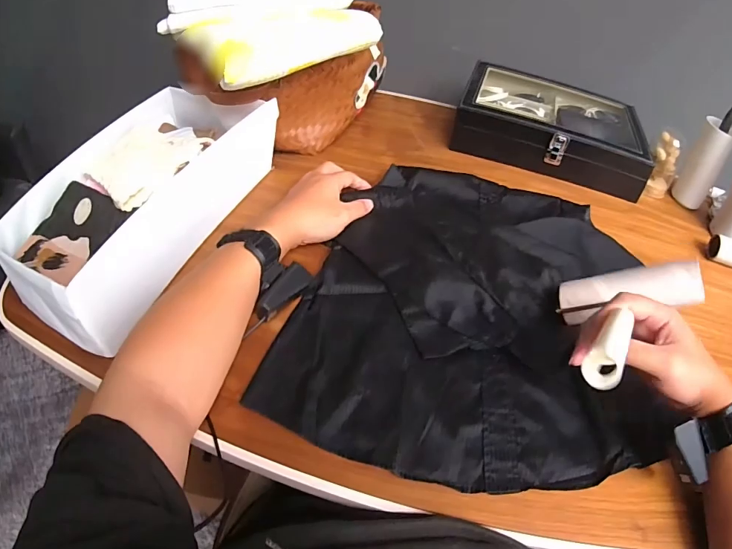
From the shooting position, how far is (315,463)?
36.3cm

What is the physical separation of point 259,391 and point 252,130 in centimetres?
33.9

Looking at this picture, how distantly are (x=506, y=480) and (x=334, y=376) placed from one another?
7.38 inches

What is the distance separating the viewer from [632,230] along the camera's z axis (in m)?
0.583

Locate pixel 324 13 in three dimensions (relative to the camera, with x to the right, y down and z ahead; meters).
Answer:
(-0.064, -0.338, 0.523)

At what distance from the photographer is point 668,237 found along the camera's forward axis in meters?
0.580

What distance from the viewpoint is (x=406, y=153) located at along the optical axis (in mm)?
679

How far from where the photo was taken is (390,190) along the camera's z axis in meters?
0.609

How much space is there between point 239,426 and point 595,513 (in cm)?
33.4

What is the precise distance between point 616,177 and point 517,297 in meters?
0.333

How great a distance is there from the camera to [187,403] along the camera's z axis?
35.1 cm

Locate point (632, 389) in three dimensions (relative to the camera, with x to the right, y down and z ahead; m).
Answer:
(0.268, 0.117, 0.397)

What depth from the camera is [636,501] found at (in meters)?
0.339

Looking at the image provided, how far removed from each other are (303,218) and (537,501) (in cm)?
38.3

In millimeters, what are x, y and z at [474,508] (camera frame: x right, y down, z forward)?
(87, 199, 343)

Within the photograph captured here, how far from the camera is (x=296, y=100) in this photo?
617 millimetres

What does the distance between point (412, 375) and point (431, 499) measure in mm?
124

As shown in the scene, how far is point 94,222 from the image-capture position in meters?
0.475
